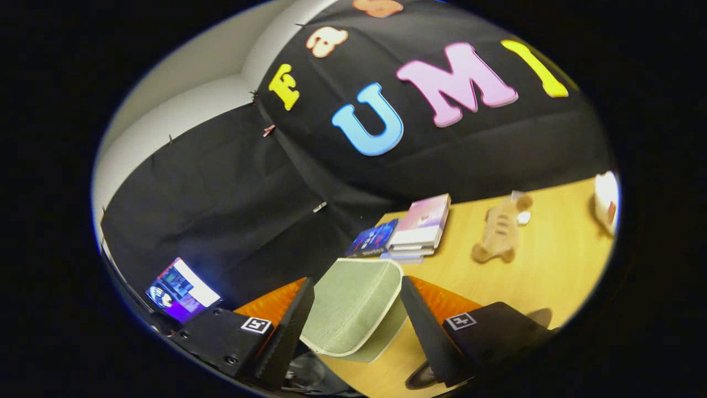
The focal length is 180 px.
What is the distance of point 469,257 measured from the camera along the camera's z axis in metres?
0.430

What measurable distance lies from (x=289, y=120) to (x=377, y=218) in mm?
981

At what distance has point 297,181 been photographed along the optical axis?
124.9 centimetres

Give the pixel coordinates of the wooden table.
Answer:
(552,270)

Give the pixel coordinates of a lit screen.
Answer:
[181, 291]

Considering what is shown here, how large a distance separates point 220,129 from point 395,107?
1.288m

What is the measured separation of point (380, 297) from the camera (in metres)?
0.306

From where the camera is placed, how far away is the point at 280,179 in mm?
1177

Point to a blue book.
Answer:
(372, 238)

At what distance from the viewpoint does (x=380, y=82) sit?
22.44 inches

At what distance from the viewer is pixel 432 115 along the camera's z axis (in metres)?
0.560

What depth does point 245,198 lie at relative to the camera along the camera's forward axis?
3.290ft

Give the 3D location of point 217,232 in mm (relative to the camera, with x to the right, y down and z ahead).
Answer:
(-846, 183, 835)

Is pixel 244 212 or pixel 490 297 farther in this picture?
pixel 244 212

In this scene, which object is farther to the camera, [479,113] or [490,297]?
[479,113]

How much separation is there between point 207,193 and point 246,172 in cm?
32.6

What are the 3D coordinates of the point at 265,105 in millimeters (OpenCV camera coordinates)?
(-768, -949, 1117)

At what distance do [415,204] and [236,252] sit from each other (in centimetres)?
103.1

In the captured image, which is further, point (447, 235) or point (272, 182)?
point (272, 182)

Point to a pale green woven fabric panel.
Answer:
(353, 310)

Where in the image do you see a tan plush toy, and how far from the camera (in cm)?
[499, 231], 35.6 cm

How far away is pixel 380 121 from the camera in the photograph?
0.705m
